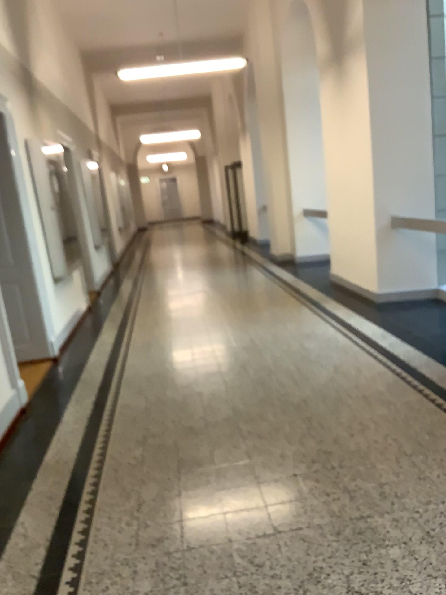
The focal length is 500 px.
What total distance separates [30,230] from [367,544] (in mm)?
4001

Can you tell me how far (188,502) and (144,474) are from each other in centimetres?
40

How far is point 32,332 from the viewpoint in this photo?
15.7 feet

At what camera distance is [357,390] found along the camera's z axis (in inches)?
137

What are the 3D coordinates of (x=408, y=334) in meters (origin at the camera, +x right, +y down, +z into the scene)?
(1.63, 0.34, 4.44)

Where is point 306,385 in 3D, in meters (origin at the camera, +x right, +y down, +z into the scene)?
(0.60, 0.65, 3.65)

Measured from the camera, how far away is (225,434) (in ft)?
10.1

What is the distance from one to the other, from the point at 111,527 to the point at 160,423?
3.36 feet

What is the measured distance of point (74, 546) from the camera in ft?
7.40

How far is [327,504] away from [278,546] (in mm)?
342

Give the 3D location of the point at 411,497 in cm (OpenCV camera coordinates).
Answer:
(86, 92, 230)

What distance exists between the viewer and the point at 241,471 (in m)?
2.66

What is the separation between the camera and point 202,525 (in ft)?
7.46

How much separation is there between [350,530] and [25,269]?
12.3 feet

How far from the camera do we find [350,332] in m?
4.70

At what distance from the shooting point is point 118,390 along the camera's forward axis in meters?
3.96

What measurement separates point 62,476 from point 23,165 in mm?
3100

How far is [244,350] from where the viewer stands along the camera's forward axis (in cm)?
453
